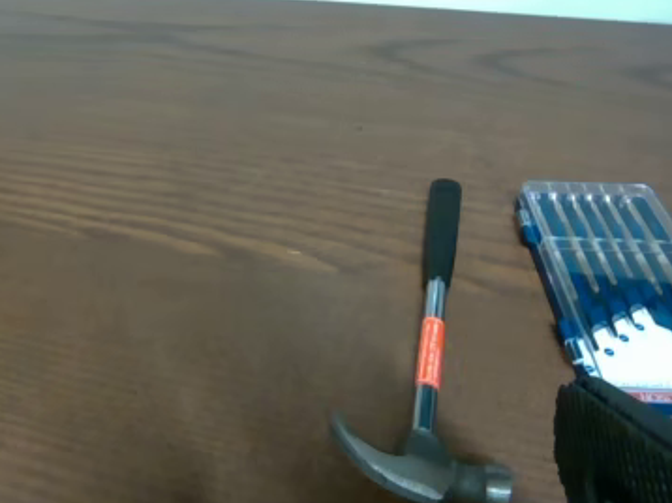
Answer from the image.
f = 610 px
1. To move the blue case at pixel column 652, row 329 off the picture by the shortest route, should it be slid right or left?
right
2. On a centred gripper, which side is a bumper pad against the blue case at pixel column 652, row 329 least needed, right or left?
left
